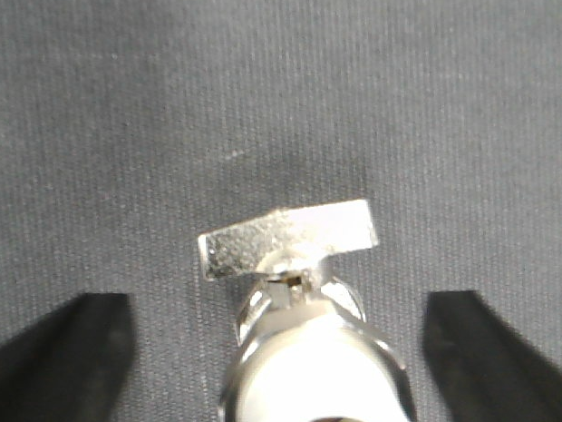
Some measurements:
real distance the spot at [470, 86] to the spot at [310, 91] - 2.3 in.
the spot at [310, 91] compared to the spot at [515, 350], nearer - The spot at [515, 350].
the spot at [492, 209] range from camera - 6.8 in.
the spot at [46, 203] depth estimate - 6.3 in.
